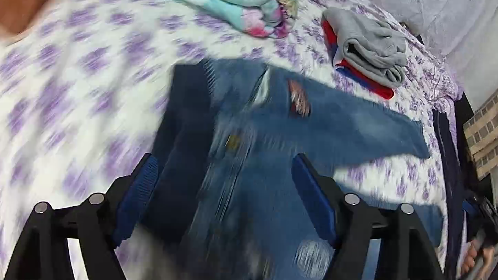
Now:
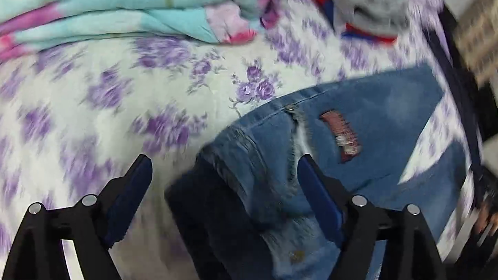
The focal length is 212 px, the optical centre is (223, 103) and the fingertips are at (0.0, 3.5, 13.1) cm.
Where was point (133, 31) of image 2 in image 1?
[199, 6]
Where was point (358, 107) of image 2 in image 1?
[323, 95]
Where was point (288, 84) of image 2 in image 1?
[275, 64]
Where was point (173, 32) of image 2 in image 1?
[220, 15]
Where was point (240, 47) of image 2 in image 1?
[255, 38]
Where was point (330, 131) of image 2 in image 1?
[288, 88]
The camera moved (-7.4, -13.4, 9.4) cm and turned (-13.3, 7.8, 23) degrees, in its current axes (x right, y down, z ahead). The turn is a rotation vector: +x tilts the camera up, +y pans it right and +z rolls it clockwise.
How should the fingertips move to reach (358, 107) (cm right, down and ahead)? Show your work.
Match in image 1: (323, 95)
Lens distortion: large, but it has little effect on this depth
Corrected for the turn = (323, 95) rotated by (13.3, -7.8, -23) degrees = (274, 14)
Parallax in y = 14 − 107 = -93 px
Pixels from centre = 14 − 103 = -89 px
Depth = (focal length × move down − pixels from centre × move ahead) / parallax = (212 × (-13.4) − (-89) × 9.4) / (-93) = (-2840.8 − (-836.6)) / (-93) = -2004.2 / (-93) = 21.6 cm
Right of the camera ≈ 16.2 cm
Down from the camera ≈ 0.5 cm
Offset = (right, down, depth) − fingertips = (16.2, 0.5, 21.6) − (0.0, 3.5, 13.1) = (16.2, -3.0, 8.5) cm
Between the fingers? no
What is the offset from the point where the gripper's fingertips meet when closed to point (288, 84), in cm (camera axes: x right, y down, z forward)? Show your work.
Match in image 1: (275, 64)
Lens distortion: small
Corrected for the turn = (275, 64) rotated by (13.3, -7.8, -23) degrees = (218, -1)
Parallax in y = -1 − 84 = -85 px
Pixels from centre = -1 − 103 = -104 px
Depth = (focal length × move down − pixels from centre × move ahead) / parallax = (212 × (-13.4) − (-104) × 9.4) / (-85) = (-2840.8 − (-977.6)) / (-85) = -1863.2 / (-85) = 21.9 cm
Right of the camera ≈ 6.9 cm
Down from the camera ≈ -2.0 cm
Offset = (right, down, depth) − fingertips = (6.9, -2.0, 21.9) − (0.0, 3.5, 13.1) = (6.9, -5.5, 8.8) cm
Between the fingers? no
